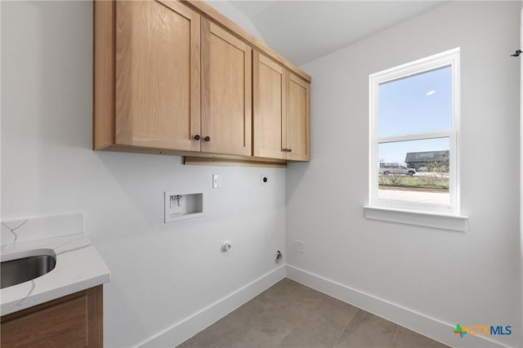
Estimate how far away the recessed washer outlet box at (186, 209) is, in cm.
169.6
